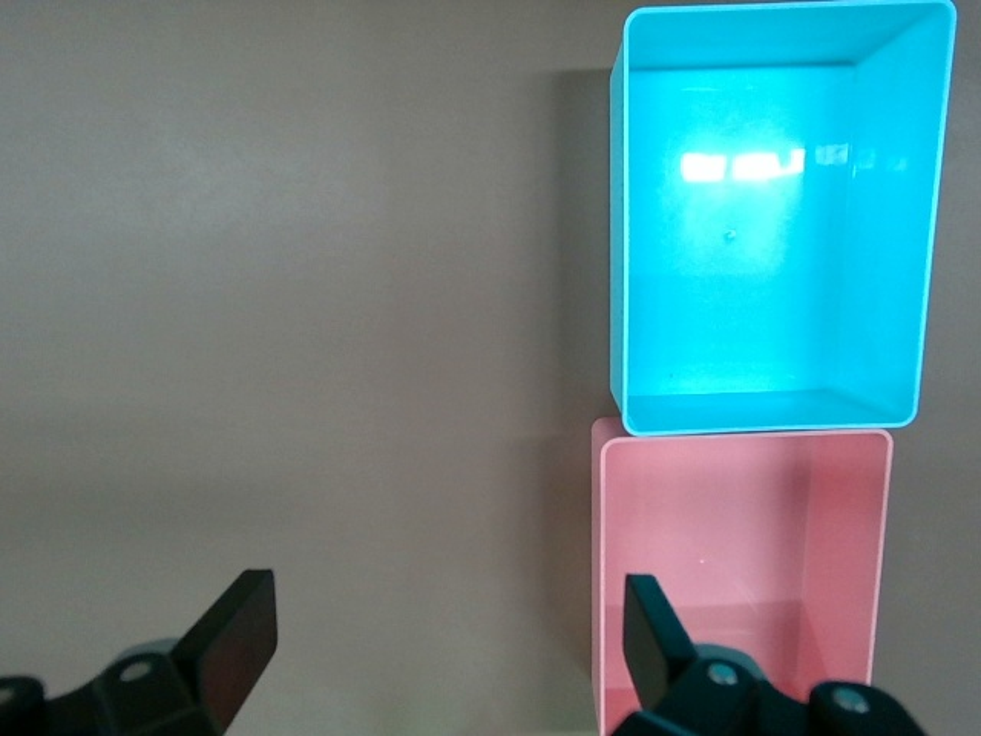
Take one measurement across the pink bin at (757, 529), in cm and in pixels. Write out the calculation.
Real size ~ 25.2 cm
Opposite edges: (593, 576), (879, 576)
Apparent size = 879 - 593 = 286 px
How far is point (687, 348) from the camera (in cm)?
56.7
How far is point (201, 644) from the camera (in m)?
0.115
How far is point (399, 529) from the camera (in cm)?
59.3
